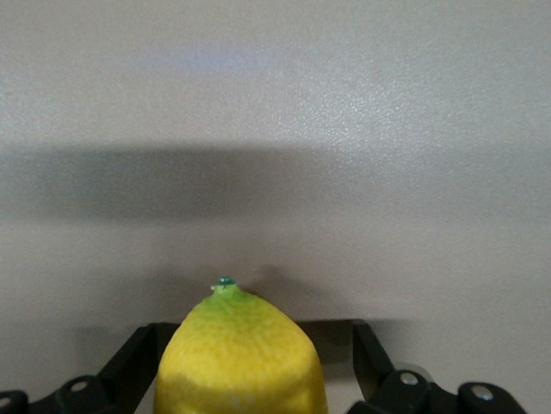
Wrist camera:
<question>How far back from the lens is the spot at (421,84)? Give it in millimetres. Digits only.</question>
<answer>128</answer>
<question>Camera-to-spot at (139,312) range? Give it in millimetres. Digits only.</question>
<answer>143</answer>
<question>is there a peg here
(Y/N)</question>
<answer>N</answer>
